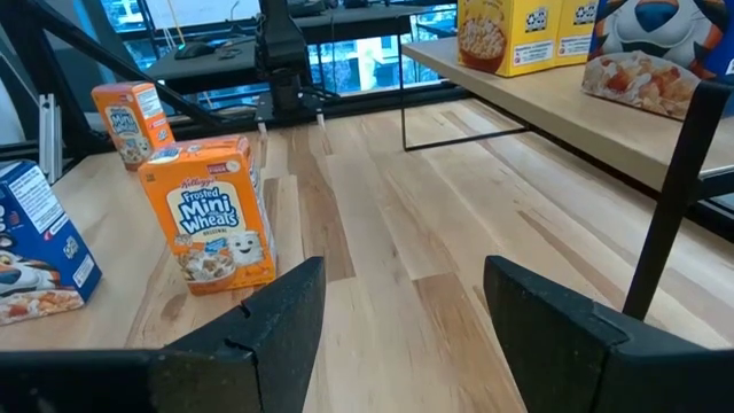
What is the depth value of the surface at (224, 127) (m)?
0.682m
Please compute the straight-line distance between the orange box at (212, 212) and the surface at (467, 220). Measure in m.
0.241m
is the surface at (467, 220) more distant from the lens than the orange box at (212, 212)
Yes
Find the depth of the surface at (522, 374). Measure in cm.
8.4cm
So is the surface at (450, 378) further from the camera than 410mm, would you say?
No
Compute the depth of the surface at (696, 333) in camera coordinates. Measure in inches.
9.7in
